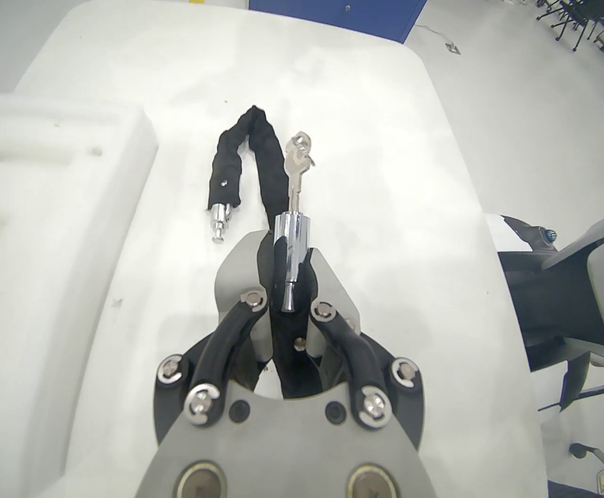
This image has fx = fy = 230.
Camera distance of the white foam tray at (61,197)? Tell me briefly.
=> Around 0.17 meters.
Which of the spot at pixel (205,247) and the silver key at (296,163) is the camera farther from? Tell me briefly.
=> I think the spot at pixel (205,247).
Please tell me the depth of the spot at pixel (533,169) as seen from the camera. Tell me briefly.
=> 1.42 meters, roughly.
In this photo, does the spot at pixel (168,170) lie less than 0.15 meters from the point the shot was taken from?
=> Nope.
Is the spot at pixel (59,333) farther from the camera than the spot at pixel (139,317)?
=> Nope.
